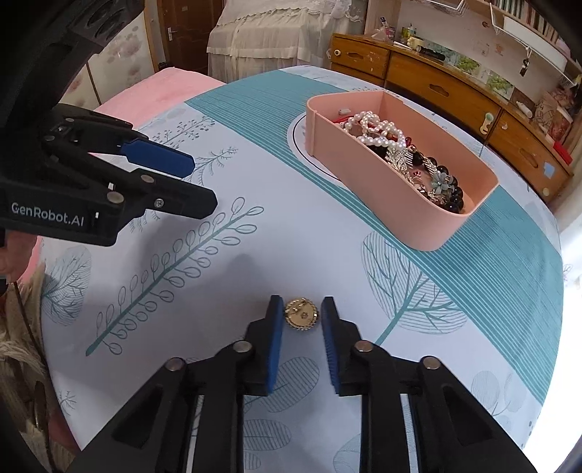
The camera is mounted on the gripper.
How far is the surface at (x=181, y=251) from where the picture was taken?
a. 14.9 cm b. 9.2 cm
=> a.
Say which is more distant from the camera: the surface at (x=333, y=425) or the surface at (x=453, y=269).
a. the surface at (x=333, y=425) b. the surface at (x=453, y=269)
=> b.
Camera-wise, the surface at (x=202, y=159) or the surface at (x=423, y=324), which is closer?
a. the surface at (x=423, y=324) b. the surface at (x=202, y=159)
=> a.
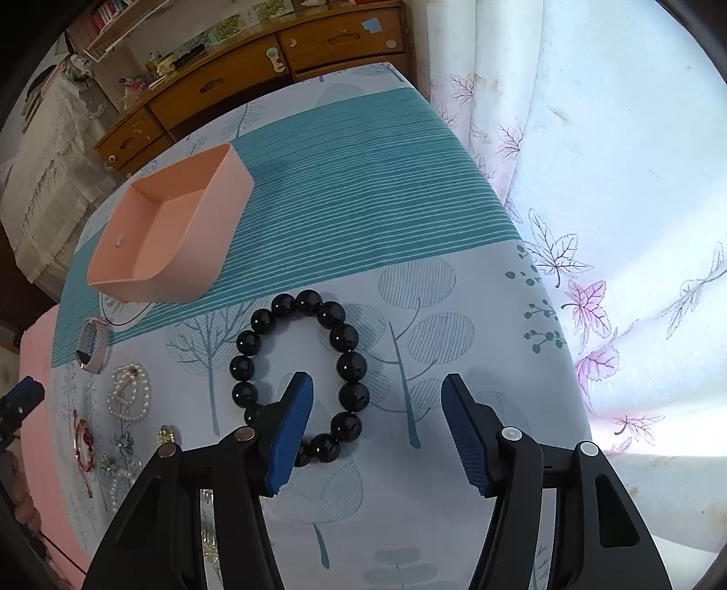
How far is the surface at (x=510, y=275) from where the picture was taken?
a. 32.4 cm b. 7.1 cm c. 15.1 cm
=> c.
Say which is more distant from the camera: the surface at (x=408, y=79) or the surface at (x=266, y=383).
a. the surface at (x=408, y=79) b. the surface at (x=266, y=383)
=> a.
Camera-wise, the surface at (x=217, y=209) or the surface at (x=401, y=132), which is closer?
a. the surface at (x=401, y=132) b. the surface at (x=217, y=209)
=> b.
